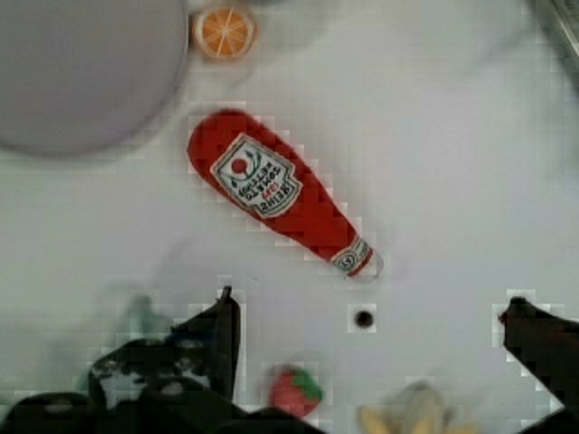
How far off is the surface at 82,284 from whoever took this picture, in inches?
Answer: 18.9 inches.
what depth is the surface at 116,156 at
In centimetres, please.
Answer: 45.6 centimetres.
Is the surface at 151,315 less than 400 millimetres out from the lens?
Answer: No.
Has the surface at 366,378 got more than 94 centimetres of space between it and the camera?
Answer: No.
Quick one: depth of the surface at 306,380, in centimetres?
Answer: 50.9 centimetres.
